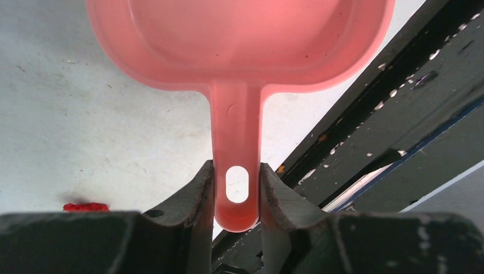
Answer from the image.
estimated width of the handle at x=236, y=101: 24 millimetres.
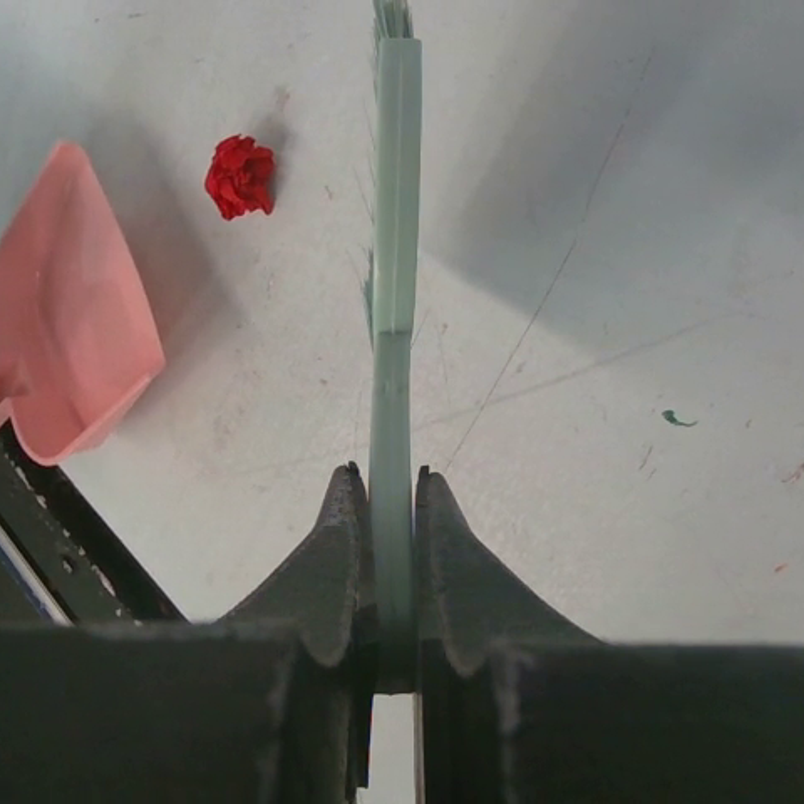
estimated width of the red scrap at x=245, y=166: 30 millimetres.
